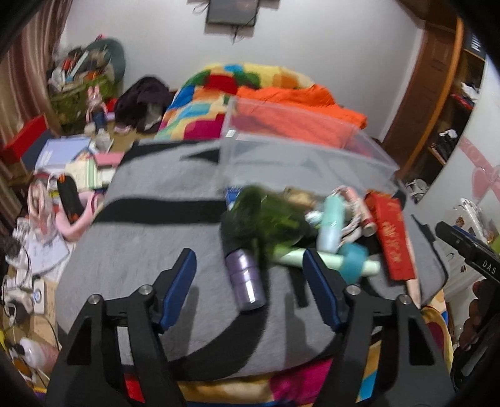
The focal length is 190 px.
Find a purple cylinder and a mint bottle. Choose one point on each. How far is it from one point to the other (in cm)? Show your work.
Purple cylinder: pixel (245, 279), depth: about 13.4 cm
Mint bottle: pixel (331, 225), depth: about 18.7 cm
Gap in the image plane: about 9.4 cm
Depth gap = 18.7 - 13.4 = 5.3 cm
Distance = sqrt(gap in the image plane^2 + depth gap^2) = sqrt(9.4^2 + 5.3^2) = 10.8 cm
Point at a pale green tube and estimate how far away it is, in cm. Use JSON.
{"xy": [294, 255], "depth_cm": 16.1}
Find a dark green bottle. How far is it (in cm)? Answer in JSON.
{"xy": [266, 216], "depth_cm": 13.5}
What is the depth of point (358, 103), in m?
1.714
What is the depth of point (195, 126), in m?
0.486
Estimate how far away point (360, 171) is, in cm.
23.1
